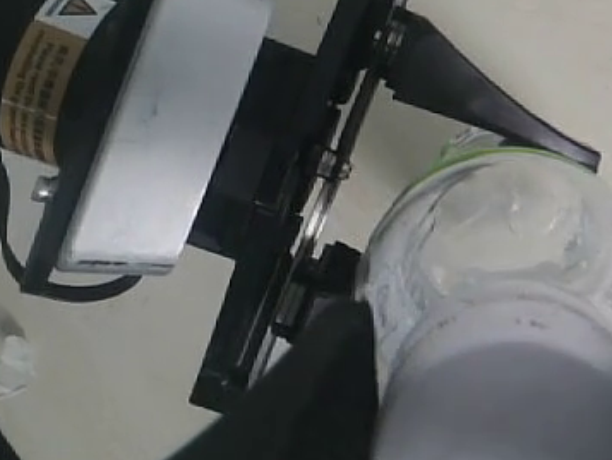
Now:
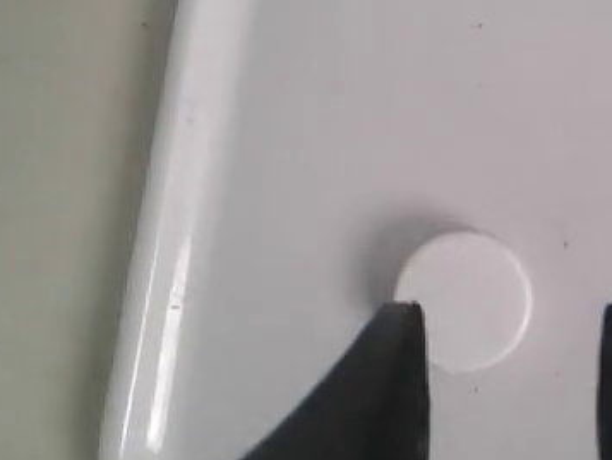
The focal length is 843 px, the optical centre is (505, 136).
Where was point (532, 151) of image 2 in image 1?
out of view
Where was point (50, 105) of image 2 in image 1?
out of view
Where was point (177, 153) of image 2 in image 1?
out of view
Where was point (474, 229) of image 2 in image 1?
out of view
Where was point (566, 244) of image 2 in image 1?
out of view
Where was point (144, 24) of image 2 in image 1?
out of view
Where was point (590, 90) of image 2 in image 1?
out of view
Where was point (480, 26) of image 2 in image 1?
out of view
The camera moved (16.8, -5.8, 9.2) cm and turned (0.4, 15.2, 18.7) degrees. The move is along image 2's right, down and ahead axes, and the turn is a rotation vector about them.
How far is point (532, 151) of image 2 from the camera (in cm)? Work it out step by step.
Match in image 1: out of view, so can't triangulate
Depth ≈ 25.1 cm
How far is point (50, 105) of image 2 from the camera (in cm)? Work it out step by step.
Match in image 1: out of view, so can't triangulate
Depth ≈ 25.8 cm
